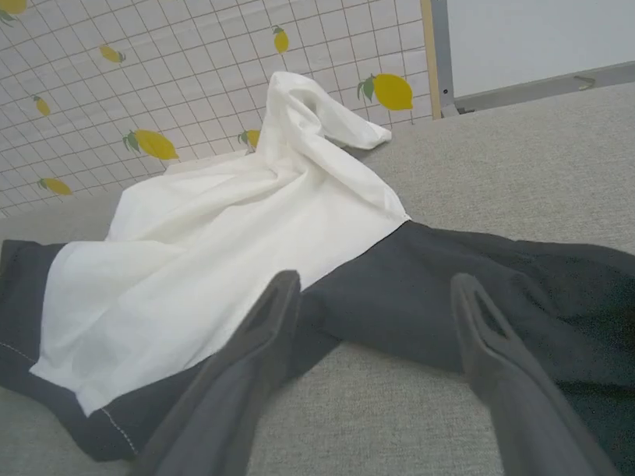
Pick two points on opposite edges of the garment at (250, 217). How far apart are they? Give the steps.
Real size ≈ 31.3 cm
Endpoints: (45, 379), (370, 123)
Apparent size = sqrt((370 - 45)^2 + (379 - 123)^2) = 414 px
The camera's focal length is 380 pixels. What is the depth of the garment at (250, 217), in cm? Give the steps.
Distance = focal length * real size / apparent size = 380 * 31.3 / 414 = 28.7 cm
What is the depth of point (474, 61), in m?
0.99
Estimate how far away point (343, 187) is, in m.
0.30
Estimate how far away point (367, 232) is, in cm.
26.2
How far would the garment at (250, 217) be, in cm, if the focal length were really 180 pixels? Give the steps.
Distance = focal length * real size / apparent size = 180 * 31.3 / 414 = 13.6 cm
